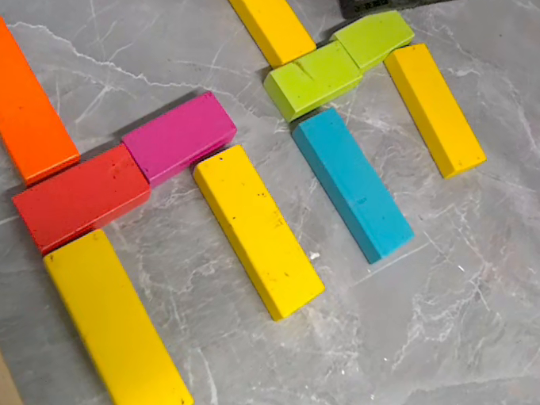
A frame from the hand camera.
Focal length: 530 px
I'm curious how long the yellow block at pixel (268, 250) is. Report lengths in centimetres. No need to be exact. Just the number.
9
Does the yellow block at pixel (268, 250) have a width larger than 2 cm? (Y/N)
Y
Tell me the distance from the camera to the yellow block at pixel (268, 250). Report lengths in centimetres. No need to be exact. Just the number.
29
